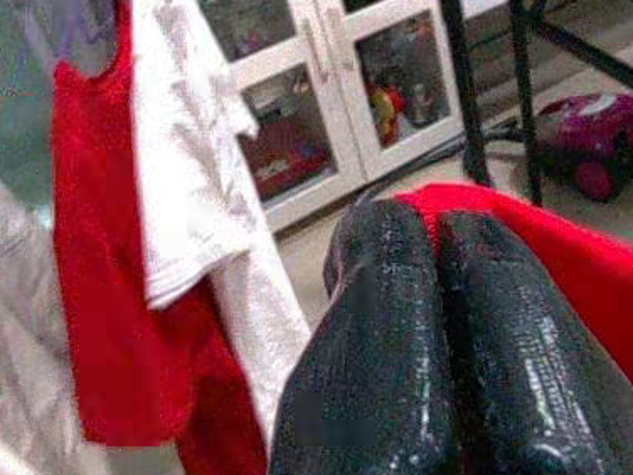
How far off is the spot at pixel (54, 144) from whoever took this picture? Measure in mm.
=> Roughly 574 mm from the viewpoint.
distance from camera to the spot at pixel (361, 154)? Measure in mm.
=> It's 1506 mm away.
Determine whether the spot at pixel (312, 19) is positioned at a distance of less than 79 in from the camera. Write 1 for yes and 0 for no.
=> 1
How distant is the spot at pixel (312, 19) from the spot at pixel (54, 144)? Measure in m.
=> Around 0.872 m, point to point.
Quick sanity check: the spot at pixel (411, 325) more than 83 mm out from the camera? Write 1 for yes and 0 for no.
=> 0
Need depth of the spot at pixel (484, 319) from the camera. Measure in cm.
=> Somewhere near 7.0 cm.
